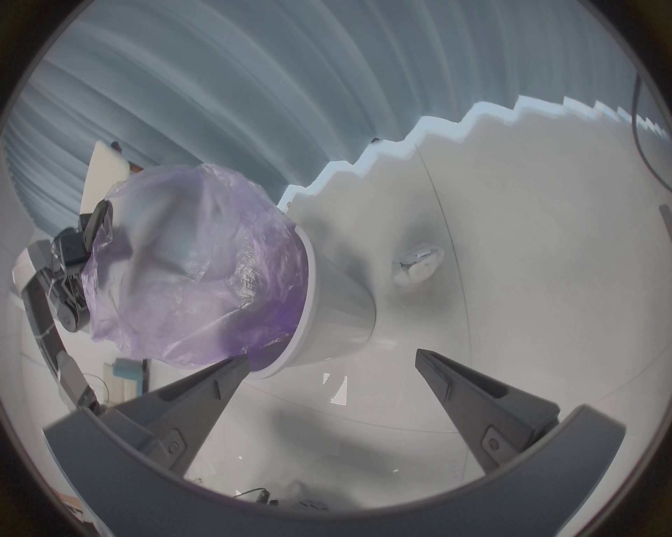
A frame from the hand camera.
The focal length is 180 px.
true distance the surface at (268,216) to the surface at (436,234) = 30.7 cm
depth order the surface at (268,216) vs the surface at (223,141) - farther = the surface at (223,141)
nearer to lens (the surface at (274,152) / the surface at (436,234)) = the surface at (436,234)
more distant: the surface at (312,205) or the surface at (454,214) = the surface at (312,205)
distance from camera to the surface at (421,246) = 33.0 cm
